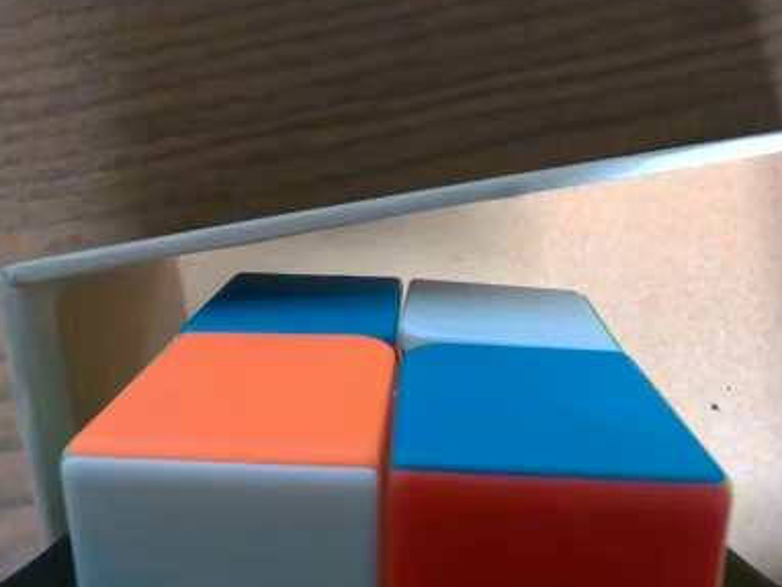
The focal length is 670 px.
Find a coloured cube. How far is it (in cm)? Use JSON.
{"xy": [561, 495], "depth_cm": 5.3}
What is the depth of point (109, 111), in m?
0.17
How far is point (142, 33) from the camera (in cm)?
17.3
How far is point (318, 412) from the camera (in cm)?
6.0
